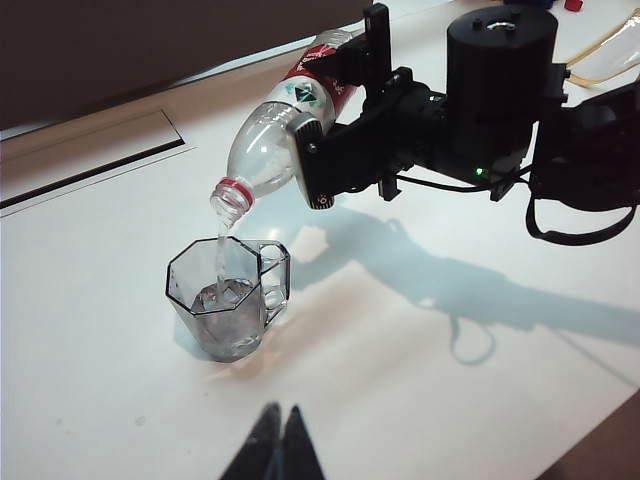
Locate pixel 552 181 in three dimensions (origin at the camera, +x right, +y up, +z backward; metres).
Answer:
(0.155, 0.041, -0.316)

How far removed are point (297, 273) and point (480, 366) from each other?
212mm

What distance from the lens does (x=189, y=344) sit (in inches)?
17.89

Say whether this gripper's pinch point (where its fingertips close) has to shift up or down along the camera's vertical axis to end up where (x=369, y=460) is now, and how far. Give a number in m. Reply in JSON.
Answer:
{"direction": "down", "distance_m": 0.148}

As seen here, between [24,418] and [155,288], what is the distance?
16.3 cm

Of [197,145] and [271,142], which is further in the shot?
[197,145]

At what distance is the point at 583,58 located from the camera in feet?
2.647

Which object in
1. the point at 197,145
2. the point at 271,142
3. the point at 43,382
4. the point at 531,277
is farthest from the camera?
the point at 197,145

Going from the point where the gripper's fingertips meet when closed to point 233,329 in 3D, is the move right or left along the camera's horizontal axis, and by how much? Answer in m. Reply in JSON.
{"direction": "left", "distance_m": 0.074}

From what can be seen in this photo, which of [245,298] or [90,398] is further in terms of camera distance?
[90,398]

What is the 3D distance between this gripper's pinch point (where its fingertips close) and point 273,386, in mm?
349

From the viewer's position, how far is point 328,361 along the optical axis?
1.453 ft

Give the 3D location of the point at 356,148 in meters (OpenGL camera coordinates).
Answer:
(0.022, 0.072, -0.352)

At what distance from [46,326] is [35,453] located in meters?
0.129

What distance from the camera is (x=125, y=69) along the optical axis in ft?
2.168

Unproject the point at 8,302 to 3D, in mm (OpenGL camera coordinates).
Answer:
(-341, -65, -485)

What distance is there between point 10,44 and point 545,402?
2.364ft

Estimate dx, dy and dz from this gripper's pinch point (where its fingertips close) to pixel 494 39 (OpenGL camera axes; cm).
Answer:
(10.7, 15.7, -17.4)

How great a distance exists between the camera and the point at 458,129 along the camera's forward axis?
0.318m

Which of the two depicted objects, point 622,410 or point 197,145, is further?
point 197,145

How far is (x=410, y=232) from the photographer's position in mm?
549

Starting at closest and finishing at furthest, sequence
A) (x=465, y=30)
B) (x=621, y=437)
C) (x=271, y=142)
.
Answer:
(x=465, y=30)
(x=271, y=142)
(x=621, y=437)

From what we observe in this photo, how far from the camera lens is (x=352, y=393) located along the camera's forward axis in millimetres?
423

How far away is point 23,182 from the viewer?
1.976 ft

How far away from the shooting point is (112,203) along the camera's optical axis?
1.897 ft

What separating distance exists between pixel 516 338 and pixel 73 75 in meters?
0.652

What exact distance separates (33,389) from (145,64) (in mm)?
469
